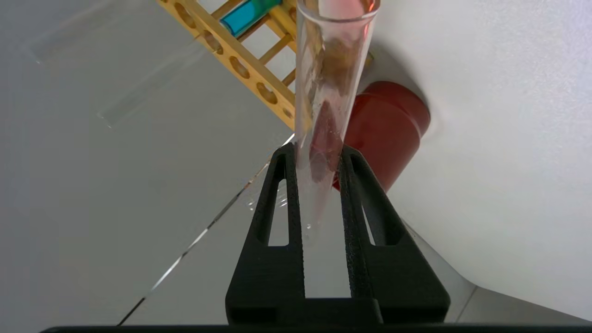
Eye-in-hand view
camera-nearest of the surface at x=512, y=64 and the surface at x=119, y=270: surface at x=512, y=64
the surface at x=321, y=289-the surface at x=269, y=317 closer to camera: surface at x=269, y=317
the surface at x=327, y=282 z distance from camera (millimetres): 456
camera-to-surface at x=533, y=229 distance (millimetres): 289
